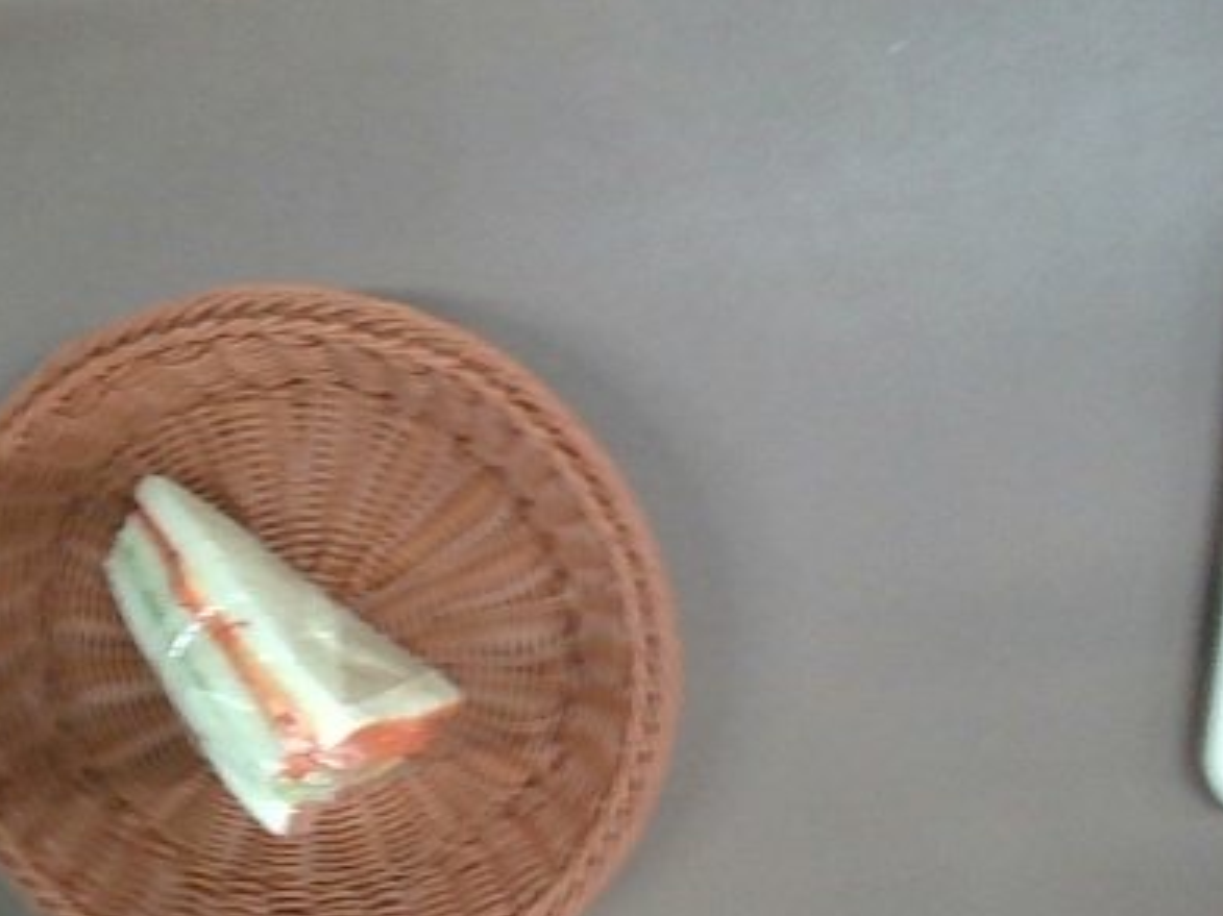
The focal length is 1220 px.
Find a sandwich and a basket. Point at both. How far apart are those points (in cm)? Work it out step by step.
Sandwich: pixel (267, 648), depth ≈ 41.2 cm
Basket: pixel (523, 467), depth ≈ 46.9 cm
Difference in the image plane ≈ 11.3 cm
Depth difference = 46.9 − 41.2 = 5.7 cm
Straight-line distance = √(difference in the image plane² + depth difference²) = √(11.3² + 5.7²) = 12.7 cm
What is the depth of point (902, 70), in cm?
45.6
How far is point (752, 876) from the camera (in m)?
0.54
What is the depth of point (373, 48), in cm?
45.9
